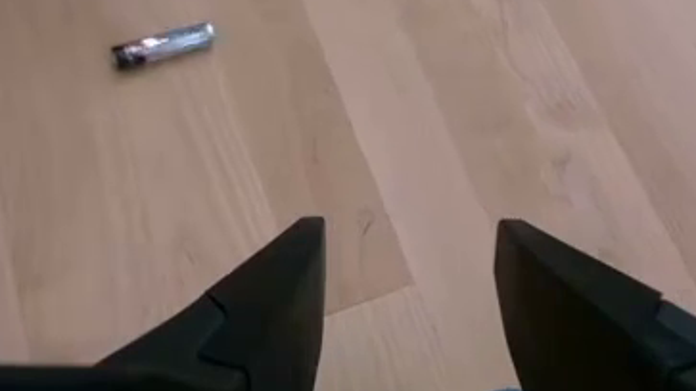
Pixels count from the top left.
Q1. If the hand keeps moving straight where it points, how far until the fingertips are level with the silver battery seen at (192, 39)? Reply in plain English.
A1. Counting only the direction the gripper points, the silver battery seen at (192, 39) is ahead of the jaw tips by 6.7in.

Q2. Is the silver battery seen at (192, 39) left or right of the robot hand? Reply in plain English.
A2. To line up with the silver battery seen at (192, 39), the gripper must shift left.

